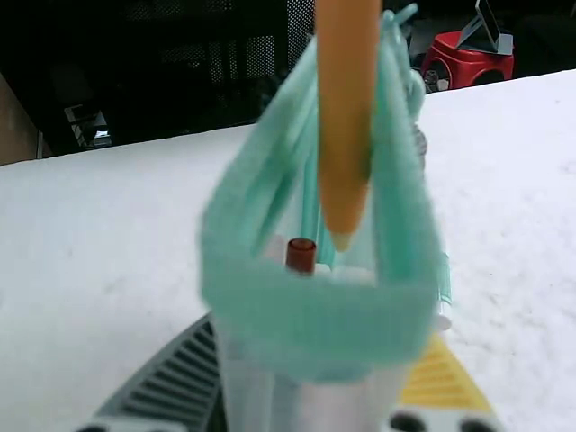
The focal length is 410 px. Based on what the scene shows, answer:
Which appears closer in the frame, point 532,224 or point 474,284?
point 474,284

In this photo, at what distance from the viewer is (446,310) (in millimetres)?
289

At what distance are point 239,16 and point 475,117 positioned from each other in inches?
13.71

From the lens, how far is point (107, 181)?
419 mm

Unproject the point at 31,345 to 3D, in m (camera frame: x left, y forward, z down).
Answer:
(0.177, 0.281, 0.088)

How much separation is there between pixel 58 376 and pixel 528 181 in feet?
1.44

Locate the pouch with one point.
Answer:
(314, 314)

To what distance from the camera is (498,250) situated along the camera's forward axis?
1.113 feet

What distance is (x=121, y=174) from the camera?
0.43 meters

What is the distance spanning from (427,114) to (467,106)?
0.196 ft

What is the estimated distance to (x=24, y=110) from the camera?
129.1 centimetres

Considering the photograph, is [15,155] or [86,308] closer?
[86,308]

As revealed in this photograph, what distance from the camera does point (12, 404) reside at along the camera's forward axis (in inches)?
9.85

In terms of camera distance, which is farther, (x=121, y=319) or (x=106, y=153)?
(x=106, y=153)

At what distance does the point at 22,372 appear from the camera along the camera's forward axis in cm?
26.6

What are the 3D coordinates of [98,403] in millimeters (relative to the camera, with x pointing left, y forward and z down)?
(116, 250, 114)

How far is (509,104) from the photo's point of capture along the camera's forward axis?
53.2 centimetres
